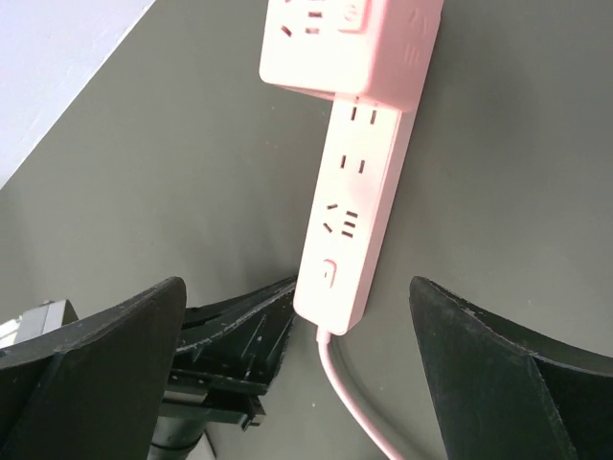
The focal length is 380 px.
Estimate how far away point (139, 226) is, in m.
0.398
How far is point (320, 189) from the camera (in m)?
0.239
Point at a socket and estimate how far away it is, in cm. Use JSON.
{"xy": [367, 139], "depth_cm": 21.6}
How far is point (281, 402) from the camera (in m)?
0.319
